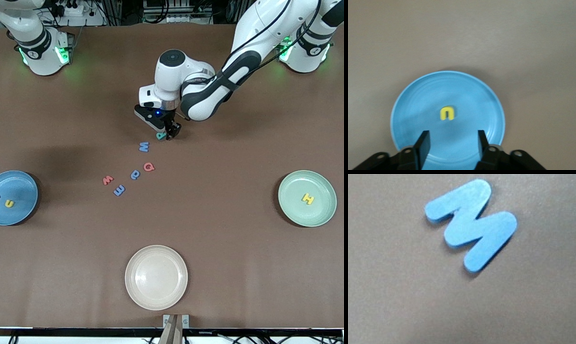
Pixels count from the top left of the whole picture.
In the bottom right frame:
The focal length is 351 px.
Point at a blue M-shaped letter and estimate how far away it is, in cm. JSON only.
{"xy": [472, 226], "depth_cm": 15.8}
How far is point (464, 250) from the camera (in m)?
0.164
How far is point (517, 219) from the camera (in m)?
0.166
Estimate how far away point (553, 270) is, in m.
0.164
